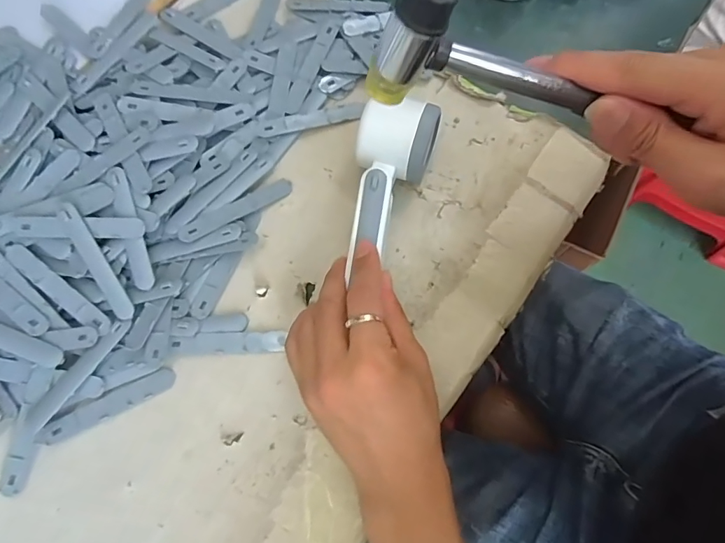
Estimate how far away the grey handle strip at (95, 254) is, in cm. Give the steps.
Endpoints: (62, 204), (129, 319)
Real span: about 9.7 cm
Span in the image = sqrt((129 - 62)^2 + (319 - 204)^2) = 133 px
Focal length: about 450 px
Distance from the camera = focal length * real span / span in the image = 450 * 9.7 / 133 = 32.8 cm
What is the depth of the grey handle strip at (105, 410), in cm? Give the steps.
Endpoints: (35, 440), (175, 373)
Real span: about 11.0 cm
Span in the image = sqrt((175 - 35)^2 + (440 - 373)^2) = 155 px
Distance from the camera = focal length * real span / span in the image = 450 * 11.0 / 155 = 31.9 cm
